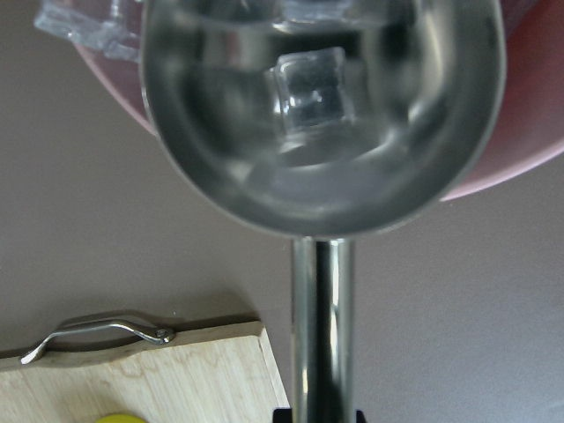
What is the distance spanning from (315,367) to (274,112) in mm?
77

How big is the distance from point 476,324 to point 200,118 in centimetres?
20.9

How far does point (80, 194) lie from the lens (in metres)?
0.250

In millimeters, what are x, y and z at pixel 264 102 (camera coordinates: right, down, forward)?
(-6, -35, 131)

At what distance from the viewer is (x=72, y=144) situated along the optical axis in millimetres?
240

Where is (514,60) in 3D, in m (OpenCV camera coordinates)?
(0.084, -0.055, 0.148)

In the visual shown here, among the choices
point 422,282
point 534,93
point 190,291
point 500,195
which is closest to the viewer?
point 534,93

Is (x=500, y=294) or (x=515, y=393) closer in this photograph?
(x=500, y=294)

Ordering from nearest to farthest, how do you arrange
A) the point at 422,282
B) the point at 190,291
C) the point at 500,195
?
the point at 500,195, the point at 422,282, the point at 190,291

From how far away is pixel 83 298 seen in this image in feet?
0.901

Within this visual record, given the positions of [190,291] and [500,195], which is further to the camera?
[190,291]

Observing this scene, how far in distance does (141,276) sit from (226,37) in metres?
0.181

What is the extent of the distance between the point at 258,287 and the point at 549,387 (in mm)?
192

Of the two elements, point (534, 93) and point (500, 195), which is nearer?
point (534, 93)

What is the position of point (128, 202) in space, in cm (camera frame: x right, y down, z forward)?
(-9.4, -0.5, 24.8)

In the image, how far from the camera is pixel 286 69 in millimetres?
131

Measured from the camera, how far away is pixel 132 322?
0.276m

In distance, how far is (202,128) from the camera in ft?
0.413

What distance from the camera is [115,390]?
0.274 meters

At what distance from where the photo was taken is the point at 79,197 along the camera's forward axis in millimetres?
251

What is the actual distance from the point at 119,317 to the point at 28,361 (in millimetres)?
74

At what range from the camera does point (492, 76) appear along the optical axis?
11.7 centimetres

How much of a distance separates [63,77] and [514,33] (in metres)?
0.223
